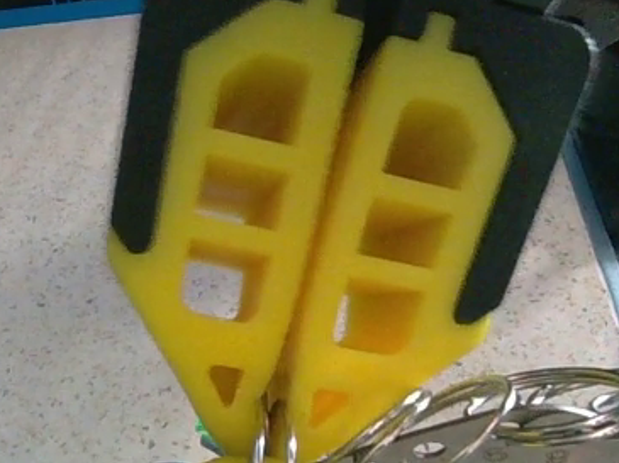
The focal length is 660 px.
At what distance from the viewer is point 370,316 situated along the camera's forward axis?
9.5cm

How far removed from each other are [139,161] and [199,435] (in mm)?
263

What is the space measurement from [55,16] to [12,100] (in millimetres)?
177

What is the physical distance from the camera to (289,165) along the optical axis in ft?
0.266

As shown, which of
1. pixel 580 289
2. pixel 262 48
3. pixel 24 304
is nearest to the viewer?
pixel 262 48

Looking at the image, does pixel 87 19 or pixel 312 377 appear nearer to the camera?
pixel 312 377

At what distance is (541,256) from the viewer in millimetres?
379

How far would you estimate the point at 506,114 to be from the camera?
8.4 centimetres

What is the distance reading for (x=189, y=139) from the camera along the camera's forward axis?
0.258 feet

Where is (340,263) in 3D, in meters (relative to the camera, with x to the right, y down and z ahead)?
(0.004, 0.004, 0.085)

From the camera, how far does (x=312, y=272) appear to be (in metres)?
0.086

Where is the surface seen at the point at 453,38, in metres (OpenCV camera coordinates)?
(0.017, -0.023, 0.081)

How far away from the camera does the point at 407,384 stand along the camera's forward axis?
0.090 meters

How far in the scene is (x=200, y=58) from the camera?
0.252 ft

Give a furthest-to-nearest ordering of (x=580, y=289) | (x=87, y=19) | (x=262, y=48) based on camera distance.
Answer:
(x=87, y=19) → (x=580, y=289) → (x=262, y=48)

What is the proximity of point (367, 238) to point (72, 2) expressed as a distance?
73.5 cm

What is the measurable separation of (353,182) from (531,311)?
0.967 feet

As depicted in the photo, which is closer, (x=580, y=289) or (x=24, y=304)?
(x=580, y=289)

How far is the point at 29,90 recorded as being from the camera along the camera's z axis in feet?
1.912

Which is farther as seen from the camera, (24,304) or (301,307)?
(24,304)

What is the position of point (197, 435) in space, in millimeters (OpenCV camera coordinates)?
(-55, 99, 316)

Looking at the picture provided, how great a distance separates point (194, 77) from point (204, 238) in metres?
0.019
